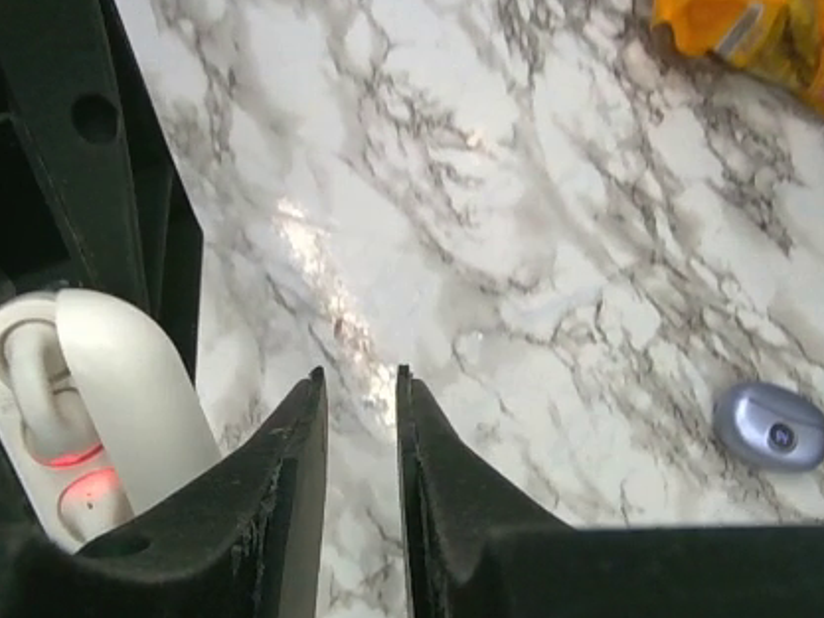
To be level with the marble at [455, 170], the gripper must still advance 0.304 metres.
